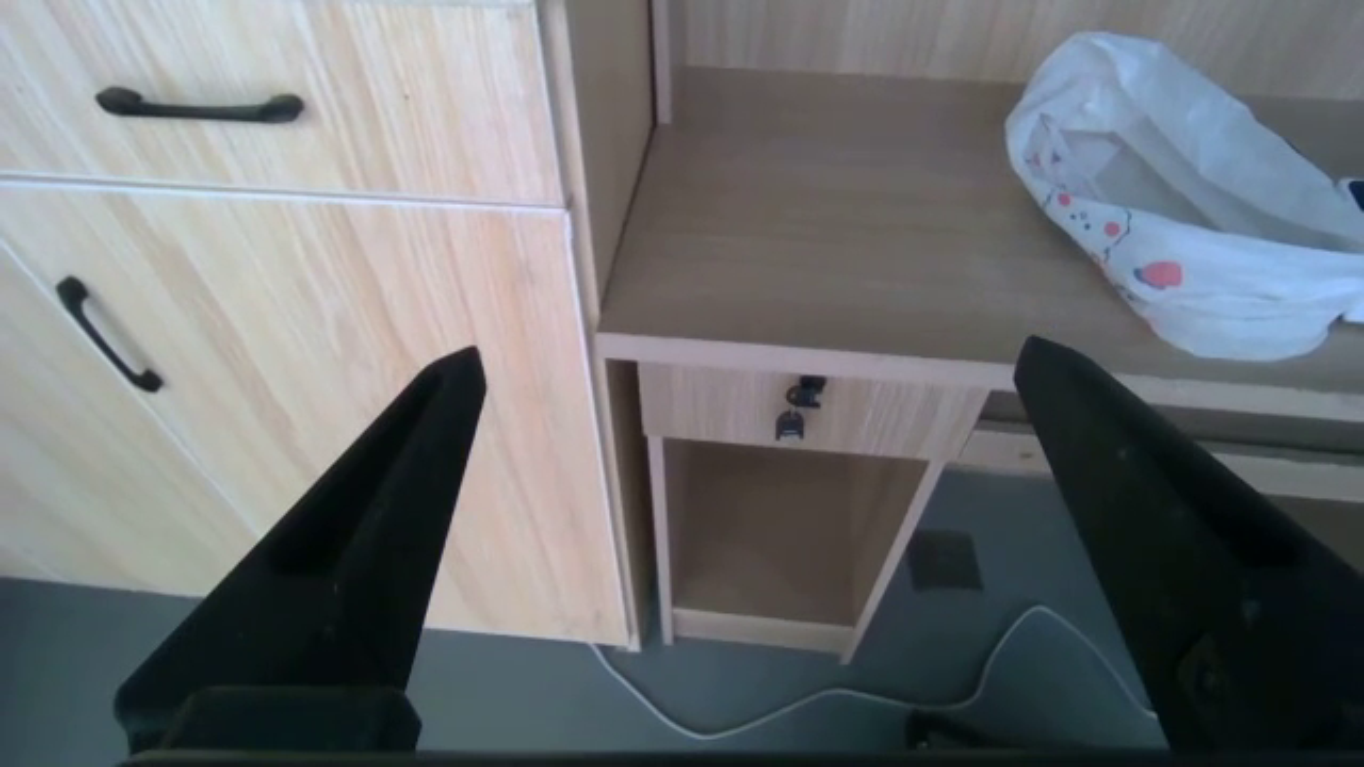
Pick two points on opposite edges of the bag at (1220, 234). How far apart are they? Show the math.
Physical size ≈ 34.0 cm
Edge pixels: (1047, 61), (1325, 338)
Apparent size = √((1325 − 1047)² + (338 − 61)²) = 392 px
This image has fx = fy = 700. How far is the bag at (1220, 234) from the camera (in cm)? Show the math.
Distance = focal length × physical size ÷ apparent size = 700 × 34.0 ÷ 392 = 60.7 cm
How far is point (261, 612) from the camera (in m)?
0.075
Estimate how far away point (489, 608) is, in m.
0.972
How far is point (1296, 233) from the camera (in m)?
0.552
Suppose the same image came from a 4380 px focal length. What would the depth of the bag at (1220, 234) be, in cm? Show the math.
Distance = focal length × physical size ÷ apparent size = 4380 × 34.0 ÷ 392 = 379.9 cm
